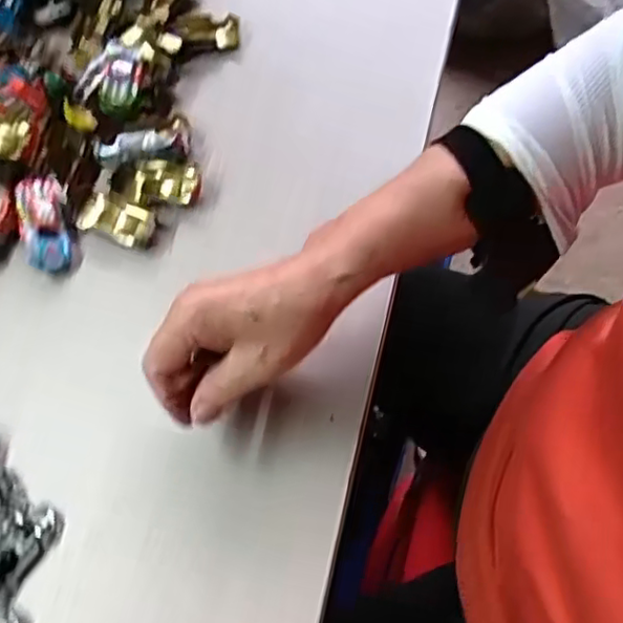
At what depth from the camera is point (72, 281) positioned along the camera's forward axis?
487 mm

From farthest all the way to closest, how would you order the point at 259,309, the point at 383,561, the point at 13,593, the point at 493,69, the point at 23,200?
the point at 493,69 → the point at 383,561 → the point at 23,200 → the point at 13,593 → the point at 259,309

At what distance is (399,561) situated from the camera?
1.815 feet

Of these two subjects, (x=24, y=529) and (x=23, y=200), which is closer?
(x=24, y=529)

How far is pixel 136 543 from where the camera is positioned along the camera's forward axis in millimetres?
395

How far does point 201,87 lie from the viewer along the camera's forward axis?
0.574 metres

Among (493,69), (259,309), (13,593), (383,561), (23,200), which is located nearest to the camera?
(259,309)

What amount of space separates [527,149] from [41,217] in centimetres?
32.0

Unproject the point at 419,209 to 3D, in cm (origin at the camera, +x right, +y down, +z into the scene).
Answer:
(5.8, -5.3, 36.4)

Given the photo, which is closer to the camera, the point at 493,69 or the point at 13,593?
the point at 13,593

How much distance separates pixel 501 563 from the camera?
0.360m

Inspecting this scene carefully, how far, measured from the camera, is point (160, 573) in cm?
38.4

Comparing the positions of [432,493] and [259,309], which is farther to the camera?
[432,493]

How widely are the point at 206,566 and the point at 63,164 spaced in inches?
12.11

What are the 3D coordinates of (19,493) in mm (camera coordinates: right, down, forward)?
(-178, 113, 420)

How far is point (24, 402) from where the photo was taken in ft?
1.478

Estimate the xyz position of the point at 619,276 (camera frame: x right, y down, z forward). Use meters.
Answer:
(0.576, -0.065, 1.222)

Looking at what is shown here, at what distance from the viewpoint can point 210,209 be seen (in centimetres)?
50.0

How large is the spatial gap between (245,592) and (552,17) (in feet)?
5.027

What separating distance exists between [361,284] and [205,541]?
0.580 feet

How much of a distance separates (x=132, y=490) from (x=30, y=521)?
61mm

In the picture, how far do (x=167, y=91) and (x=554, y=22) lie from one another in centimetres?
130.6

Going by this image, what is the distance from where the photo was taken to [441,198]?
1.196ft
